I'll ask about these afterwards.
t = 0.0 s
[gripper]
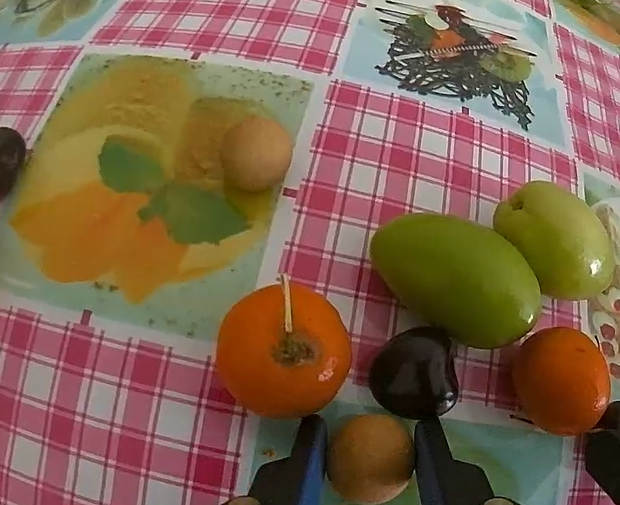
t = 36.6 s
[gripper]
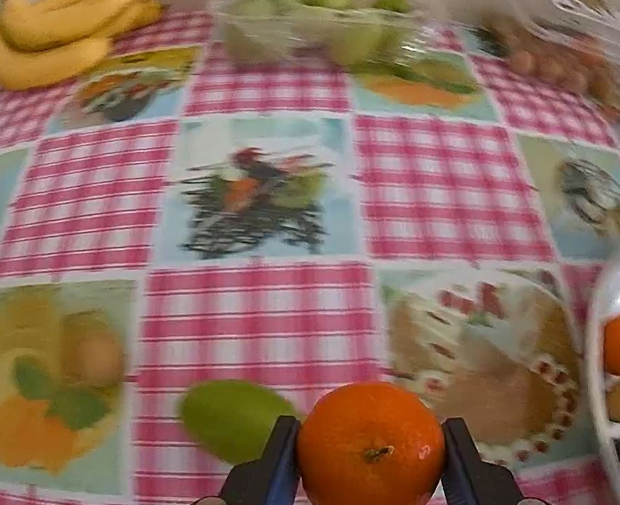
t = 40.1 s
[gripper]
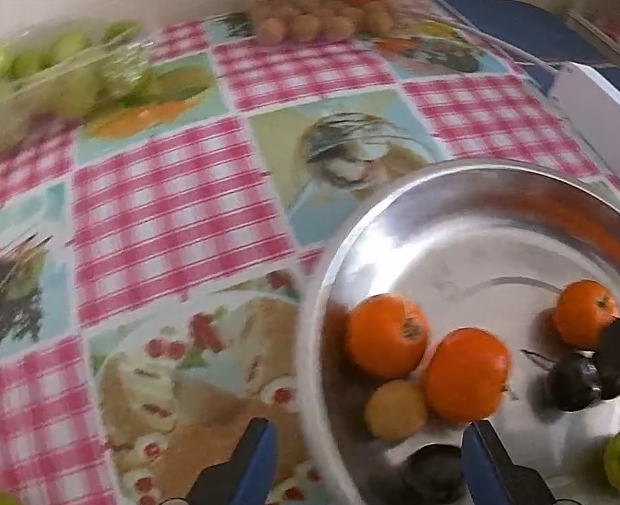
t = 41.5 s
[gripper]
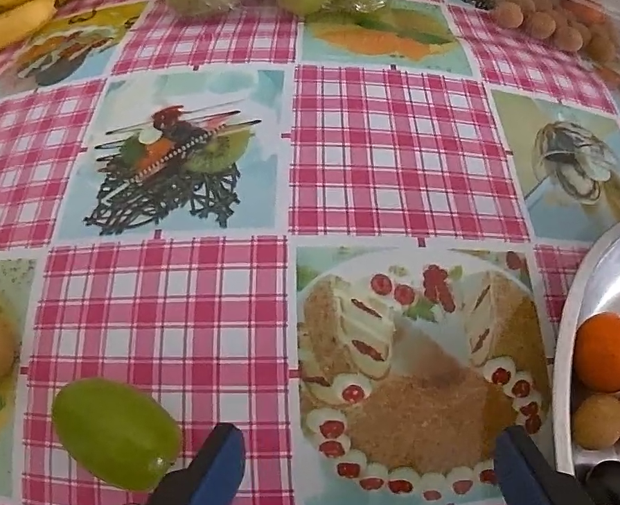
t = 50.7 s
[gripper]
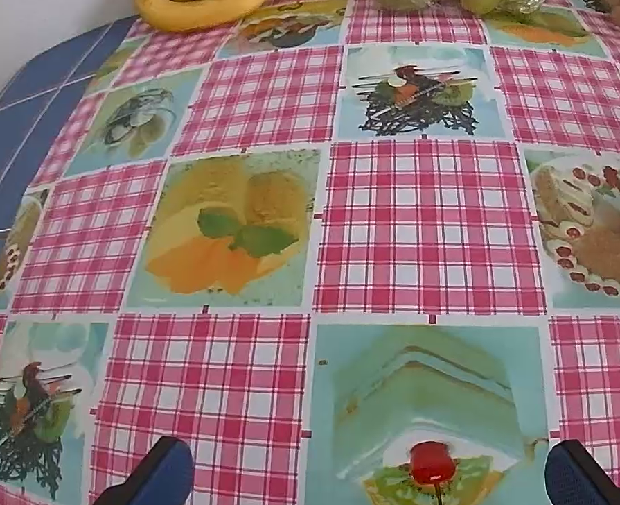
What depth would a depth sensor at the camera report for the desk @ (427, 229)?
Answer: approx. 23.2 cm
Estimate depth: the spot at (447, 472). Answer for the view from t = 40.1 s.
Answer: approx. 14.2 cm
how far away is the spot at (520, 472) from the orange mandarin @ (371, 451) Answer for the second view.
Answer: approx. 13.4 cm
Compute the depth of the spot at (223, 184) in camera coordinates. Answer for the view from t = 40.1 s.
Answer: approx. 25.1 cm
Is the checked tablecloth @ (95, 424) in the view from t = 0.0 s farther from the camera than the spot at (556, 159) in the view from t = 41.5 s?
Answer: no
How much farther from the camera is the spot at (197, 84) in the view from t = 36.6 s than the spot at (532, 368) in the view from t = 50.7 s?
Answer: 13.6 cm
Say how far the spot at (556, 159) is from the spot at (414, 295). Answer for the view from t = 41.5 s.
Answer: approx. 14.1 cm
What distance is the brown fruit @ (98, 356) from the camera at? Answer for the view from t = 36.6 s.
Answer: approx. 18.0 cm
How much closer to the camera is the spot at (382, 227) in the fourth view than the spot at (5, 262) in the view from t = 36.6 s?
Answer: 3.1 cm
